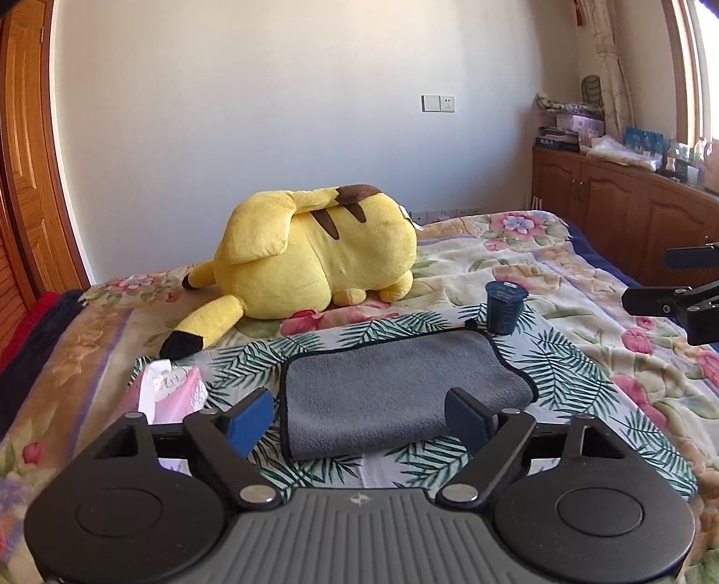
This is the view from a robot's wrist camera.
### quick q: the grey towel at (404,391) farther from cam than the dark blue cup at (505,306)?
no

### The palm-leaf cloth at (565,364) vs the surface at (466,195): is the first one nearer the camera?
yes

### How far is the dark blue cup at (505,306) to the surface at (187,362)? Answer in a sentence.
They're about 48.3 cm apart.

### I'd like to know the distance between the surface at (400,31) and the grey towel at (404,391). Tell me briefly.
Roughly 160.6 cm in a straight line.

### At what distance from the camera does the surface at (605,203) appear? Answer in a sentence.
Its depth is about 119.3 cm.

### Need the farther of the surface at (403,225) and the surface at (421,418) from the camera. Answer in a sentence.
The surface at (403,225) sits farther back.

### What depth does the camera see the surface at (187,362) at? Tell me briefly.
Around 46.7 cm.

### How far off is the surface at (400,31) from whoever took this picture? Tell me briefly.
125.4 cm or so.

